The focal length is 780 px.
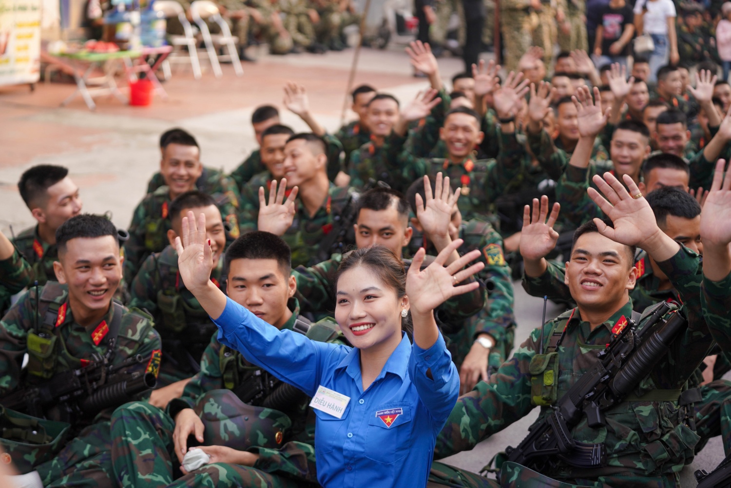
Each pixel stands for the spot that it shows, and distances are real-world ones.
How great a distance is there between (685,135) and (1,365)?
15.0 feet

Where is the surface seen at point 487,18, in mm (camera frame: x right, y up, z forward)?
(2611, 4835, 16719)

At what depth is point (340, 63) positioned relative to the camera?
15992 mm

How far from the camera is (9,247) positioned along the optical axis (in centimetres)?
350

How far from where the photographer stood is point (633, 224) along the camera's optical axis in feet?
7.75

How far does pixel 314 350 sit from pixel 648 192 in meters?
2.62

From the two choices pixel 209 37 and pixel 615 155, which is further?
pixel 209 37

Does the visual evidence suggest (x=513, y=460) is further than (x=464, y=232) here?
No

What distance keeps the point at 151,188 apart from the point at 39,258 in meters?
1.54

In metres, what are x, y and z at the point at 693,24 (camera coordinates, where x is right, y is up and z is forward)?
(4.95, 3.32, 11.75)

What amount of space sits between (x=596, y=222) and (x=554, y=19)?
41.3 ft

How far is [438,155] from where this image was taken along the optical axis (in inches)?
248

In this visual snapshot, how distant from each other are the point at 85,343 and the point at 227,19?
42.3 ft

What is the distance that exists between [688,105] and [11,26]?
25.1 feet

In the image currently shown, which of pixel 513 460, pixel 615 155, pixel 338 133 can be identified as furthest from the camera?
pixel 338 133

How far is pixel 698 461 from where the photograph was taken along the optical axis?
11.4 feet

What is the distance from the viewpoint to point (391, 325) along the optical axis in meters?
2.39

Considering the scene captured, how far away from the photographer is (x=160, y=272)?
4.03 m

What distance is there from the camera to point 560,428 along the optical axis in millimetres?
2641

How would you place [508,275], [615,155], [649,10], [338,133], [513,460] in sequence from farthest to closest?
[649,10]
[338,133]
[615,155]
[508,275]
[513,460]

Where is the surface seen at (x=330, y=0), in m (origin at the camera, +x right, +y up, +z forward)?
(-0.80, 5.51, 17.61)

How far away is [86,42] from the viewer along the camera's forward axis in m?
11.7
